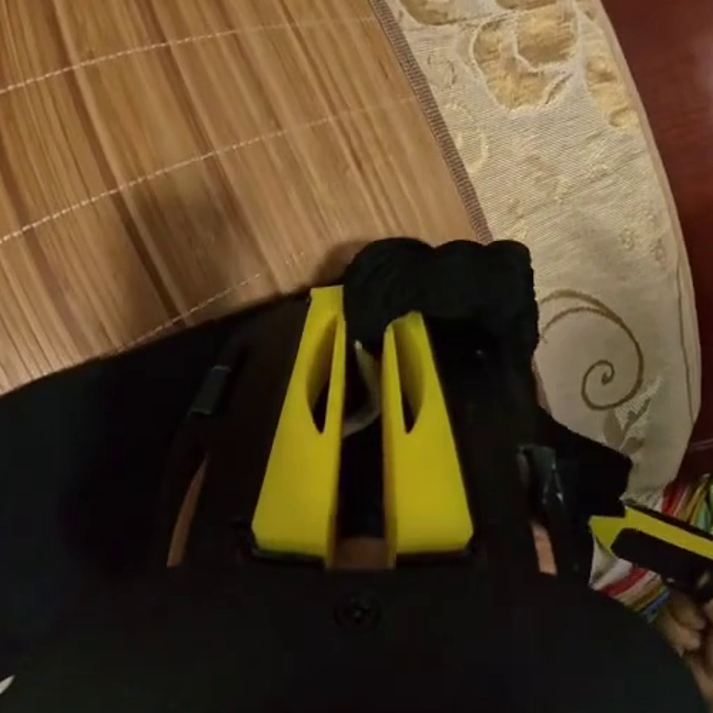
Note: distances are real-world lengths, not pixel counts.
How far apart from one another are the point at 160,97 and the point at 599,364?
34.4 cm

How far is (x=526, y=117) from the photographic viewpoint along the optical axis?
0.769 feet

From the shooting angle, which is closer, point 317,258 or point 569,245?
point 317,258

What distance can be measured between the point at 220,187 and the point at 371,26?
0.151 meters

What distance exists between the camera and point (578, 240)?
0.262 meters

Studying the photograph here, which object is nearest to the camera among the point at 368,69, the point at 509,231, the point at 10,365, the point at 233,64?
the point at 10,365

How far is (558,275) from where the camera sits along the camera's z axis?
0.268 m

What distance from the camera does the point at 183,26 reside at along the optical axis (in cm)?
12.6

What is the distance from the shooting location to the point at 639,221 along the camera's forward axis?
0.880ft

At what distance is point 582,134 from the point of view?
0.793 feet

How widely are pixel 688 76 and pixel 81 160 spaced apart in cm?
46.3

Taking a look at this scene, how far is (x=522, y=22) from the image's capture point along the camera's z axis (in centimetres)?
21.6

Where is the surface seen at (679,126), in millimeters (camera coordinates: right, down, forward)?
(305, -202, 258)

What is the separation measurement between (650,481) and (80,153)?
1.734 ft

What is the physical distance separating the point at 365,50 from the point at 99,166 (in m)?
0.161

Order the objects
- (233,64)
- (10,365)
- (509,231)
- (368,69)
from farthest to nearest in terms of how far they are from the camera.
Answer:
1. (509,231)
2. (368,69)
3. (233,64)
4. (10,365)

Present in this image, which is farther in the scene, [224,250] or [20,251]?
[224,250]

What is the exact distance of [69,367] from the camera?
0.111 metres

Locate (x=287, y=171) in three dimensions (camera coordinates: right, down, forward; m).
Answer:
(-0.030, -0.079, 0.159)

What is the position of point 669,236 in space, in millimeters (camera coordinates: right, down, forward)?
(280, -97, 281)

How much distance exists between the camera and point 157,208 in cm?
12.9

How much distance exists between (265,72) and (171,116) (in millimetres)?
53

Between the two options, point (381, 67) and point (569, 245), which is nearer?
point (381, 67)
